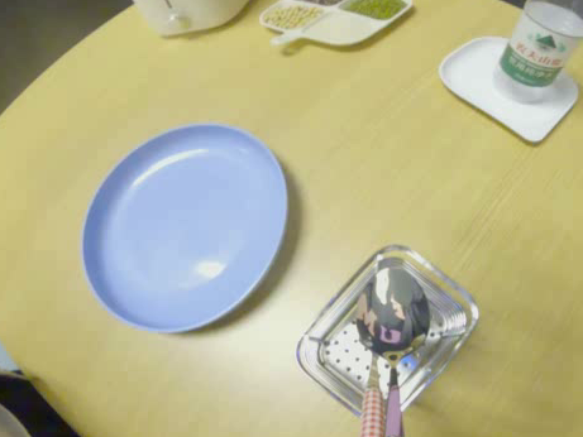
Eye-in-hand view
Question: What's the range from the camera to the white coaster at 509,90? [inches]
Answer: Depth: 15.1 inches.

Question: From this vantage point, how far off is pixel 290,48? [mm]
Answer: Pixel 290,48 sits about 478 millimeters away.

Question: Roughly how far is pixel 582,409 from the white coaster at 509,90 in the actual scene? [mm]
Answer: They're about 377 millimeters apart.

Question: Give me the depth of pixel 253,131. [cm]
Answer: I'd say 43.0 centimeters.

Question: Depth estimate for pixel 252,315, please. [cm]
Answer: Estimated at 35.0 centimeters.

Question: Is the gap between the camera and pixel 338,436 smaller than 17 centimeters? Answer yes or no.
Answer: No.

